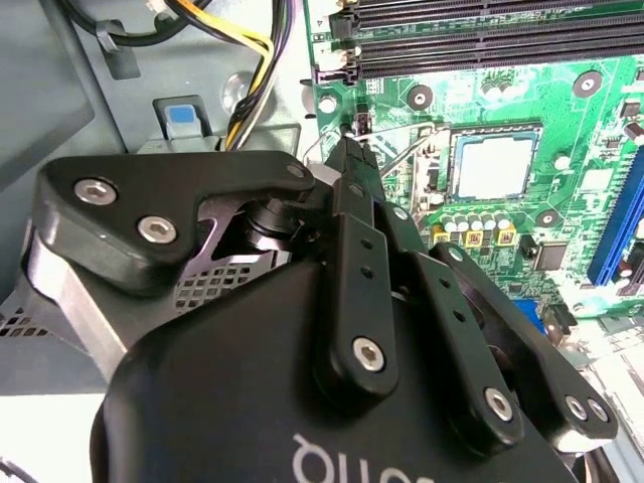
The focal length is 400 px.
camera to the point at 47,355 distance pls
(in centimetres)

10.4

From where this photo was taken, how far away is the point at 295,209 (centimetres)?

11.7

Could you tell me how far apart the point at 205,206 and the point at 574,43 really are (centimetres)?

16.9

